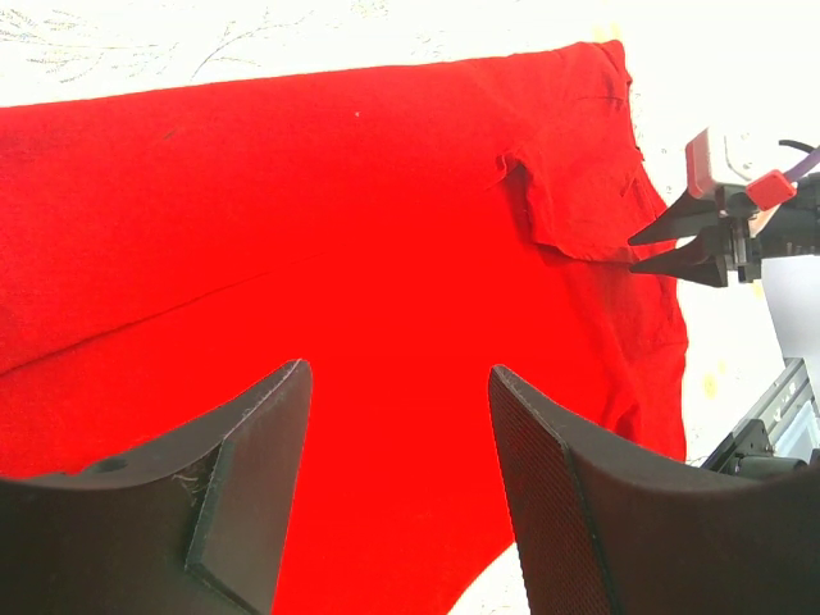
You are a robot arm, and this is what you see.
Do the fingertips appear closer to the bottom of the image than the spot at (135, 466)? no
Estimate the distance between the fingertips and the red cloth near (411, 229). 203mm
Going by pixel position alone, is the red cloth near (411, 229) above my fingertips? yes
